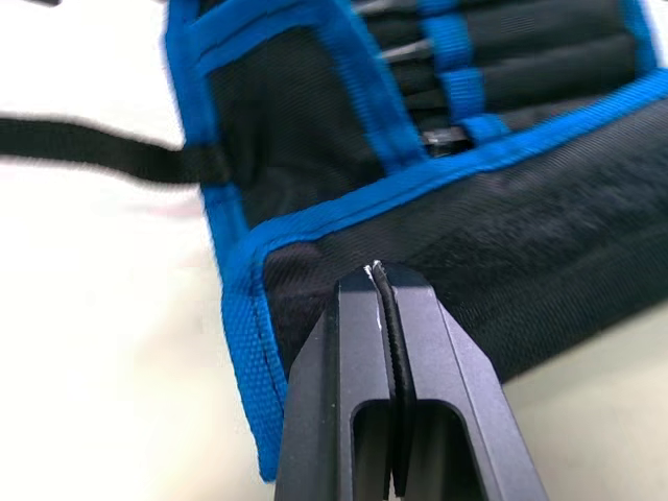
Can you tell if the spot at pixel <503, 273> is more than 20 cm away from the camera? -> No.
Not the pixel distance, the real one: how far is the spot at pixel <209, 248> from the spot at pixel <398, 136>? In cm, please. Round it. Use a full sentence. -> The actual distance between the spot at pixel <209, 248> and the spot at pixel <398, 136> is close to 7 cm.
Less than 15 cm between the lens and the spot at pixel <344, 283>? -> Yes.
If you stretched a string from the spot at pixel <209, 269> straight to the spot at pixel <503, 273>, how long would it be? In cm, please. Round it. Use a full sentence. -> Measured in 3D, the distance from the spot at pixel <209, 269> to the spot at pixel <503, 273> is 8 cm.
